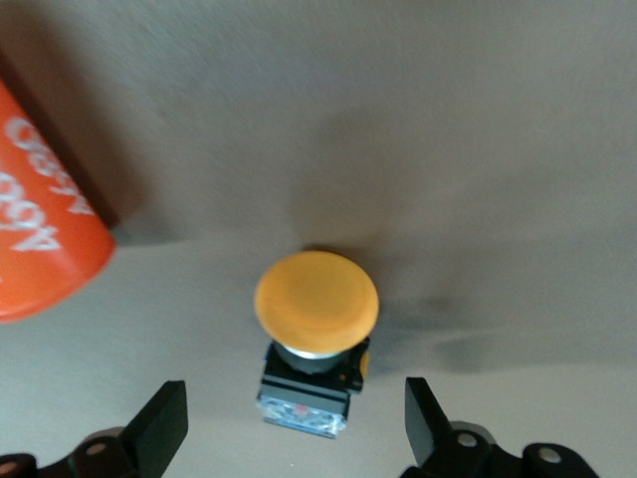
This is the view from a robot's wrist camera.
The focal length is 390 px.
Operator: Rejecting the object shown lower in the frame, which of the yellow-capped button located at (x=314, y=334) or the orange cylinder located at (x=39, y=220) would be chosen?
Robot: The orange cylinder.
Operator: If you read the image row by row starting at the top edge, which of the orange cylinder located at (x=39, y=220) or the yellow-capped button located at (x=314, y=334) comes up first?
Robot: The orange cylinder.
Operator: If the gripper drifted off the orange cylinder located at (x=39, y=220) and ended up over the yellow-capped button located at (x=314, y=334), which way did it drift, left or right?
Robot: Right.
